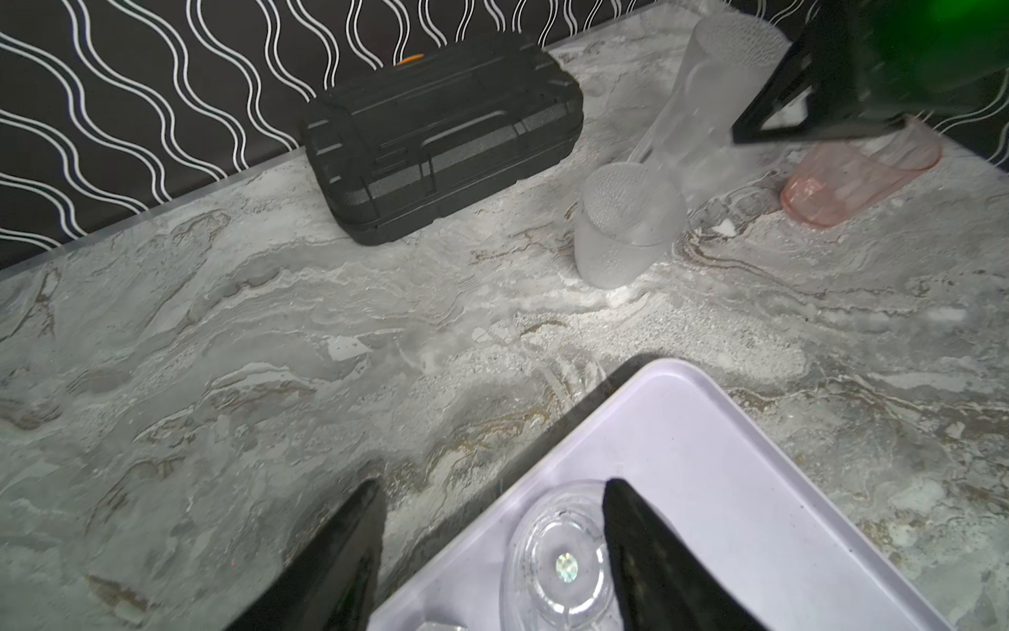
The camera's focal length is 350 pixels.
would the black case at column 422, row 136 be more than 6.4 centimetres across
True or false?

true

